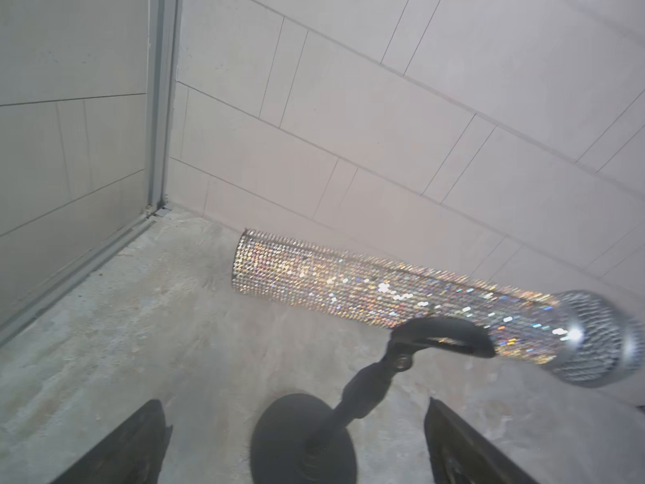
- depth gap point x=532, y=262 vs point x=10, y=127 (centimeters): 33.3
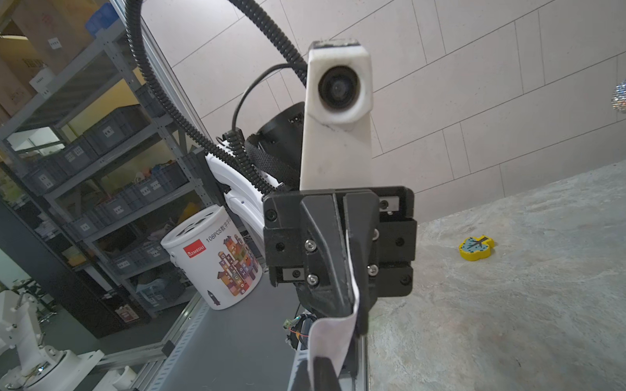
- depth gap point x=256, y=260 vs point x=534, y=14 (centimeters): 24.8
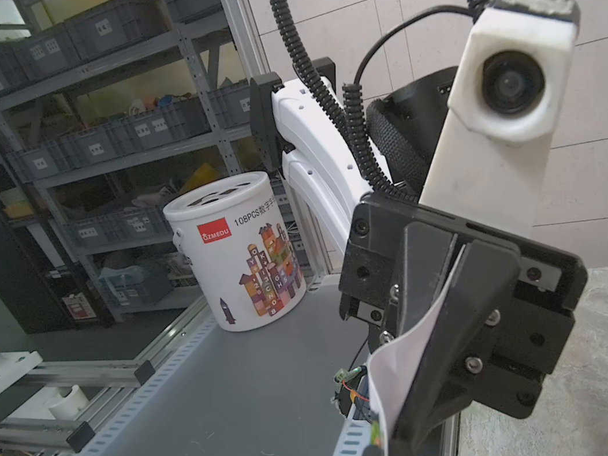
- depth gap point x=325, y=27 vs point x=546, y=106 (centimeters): 53.2
